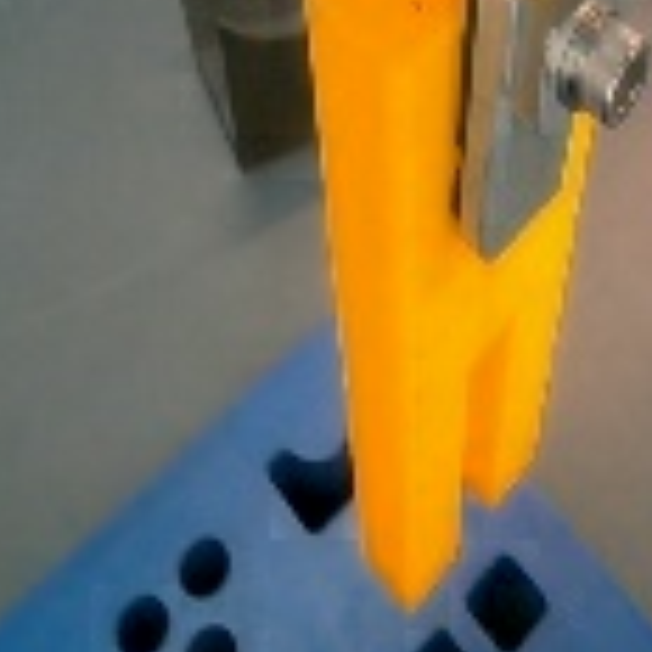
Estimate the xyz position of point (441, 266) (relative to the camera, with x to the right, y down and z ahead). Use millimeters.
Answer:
(20, -7, 148)

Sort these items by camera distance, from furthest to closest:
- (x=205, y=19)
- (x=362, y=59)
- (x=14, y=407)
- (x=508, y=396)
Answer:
1. (x=205, y=19)
2. (x=14, y=407)
3. (x=508, y=396)
4. (x=362, y=59)

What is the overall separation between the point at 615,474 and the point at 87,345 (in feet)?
0.835

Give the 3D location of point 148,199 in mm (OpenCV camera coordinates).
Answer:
(-95, -51, 482)

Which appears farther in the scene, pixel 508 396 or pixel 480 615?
pixel 480 615

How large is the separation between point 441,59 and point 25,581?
1.050 feet

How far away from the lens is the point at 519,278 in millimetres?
172

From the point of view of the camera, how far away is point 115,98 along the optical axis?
1.714ft

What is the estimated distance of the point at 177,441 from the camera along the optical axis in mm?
410

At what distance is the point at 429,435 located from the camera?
180mm

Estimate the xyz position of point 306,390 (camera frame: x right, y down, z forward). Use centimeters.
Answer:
(-0.7, 2.0, 35.7)

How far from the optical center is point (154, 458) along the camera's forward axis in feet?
1.333

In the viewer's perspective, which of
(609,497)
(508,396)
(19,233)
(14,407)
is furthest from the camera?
(19,233)

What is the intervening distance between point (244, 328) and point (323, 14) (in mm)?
322

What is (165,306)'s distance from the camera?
17.62 inches

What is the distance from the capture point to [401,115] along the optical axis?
118 millimetres

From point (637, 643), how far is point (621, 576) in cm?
6.6

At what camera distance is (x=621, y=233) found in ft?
1.472

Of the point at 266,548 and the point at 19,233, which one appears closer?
the point at 266,548

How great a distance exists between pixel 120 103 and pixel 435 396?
0.389m

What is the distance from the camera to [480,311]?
16.7cm

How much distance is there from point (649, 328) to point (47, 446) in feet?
0.945

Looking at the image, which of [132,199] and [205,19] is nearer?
[132,199]
